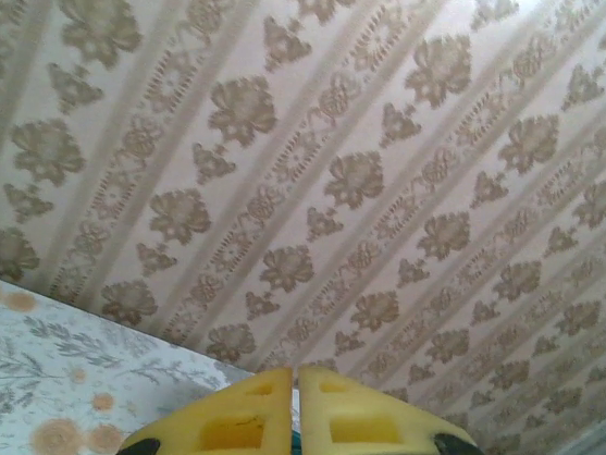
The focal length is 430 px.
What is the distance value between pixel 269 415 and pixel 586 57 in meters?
0.501

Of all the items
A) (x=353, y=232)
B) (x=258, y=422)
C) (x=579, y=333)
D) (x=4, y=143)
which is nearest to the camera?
(x=258, y=422)

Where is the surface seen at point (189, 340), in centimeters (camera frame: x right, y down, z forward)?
(-14.8, 14.7, 54.5)

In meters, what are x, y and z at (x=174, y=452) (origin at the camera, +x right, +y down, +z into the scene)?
(-0.019, 0.032, 0.060)

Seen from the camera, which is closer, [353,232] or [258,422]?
[258,422]

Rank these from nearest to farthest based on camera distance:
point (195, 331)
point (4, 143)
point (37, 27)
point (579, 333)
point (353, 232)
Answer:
point (37, 27)
point (4, 143)
point (353, 232)
point (195, 331)
point (579, 333)

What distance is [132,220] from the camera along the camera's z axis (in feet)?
1.481

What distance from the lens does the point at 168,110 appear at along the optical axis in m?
0.400

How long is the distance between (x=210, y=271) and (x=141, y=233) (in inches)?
3.53

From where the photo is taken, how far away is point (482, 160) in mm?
472

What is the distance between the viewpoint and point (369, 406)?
0.237 feet

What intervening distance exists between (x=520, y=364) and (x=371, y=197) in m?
0.402

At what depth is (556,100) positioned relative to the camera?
44.8cm

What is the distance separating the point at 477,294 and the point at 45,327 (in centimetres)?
52.5

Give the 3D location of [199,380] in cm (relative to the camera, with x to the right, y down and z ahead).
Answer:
(-12.5, 18.4, 50.2)

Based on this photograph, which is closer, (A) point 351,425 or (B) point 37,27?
(A) point 351,425

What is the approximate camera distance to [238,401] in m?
0.074

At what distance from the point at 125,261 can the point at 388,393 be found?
436 mm

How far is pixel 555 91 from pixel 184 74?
37.3cm

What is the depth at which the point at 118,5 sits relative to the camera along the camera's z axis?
35.1cm

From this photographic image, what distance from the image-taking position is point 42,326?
0.432 metres

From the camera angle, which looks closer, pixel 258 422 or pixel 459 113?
pixel 258 422

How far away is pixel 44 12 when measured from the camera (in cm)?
34.5
